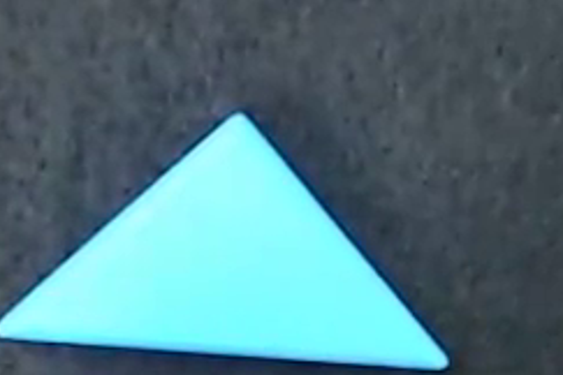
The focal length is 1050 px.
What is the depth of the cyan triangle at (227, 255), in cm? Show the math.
Real span: about 2.4 cm
Edges: (221, 353), (238, 115)
Span in the image = sqrt((238 - 221)^2 + (353 - 115)^2) = 239 px
Depth = focal length * real span / span in the image = 1050 * 2.4 / 239 = 10.5 cm
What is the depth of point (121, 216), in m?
0.108
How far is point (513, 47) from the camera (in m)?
0.111
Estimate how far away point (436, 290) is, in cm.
11.7
